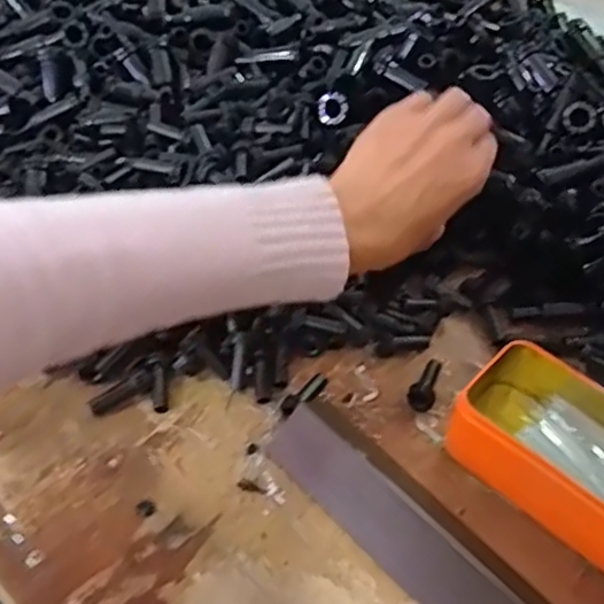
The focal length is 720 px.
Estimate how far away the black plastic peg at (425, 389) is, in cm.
47.9
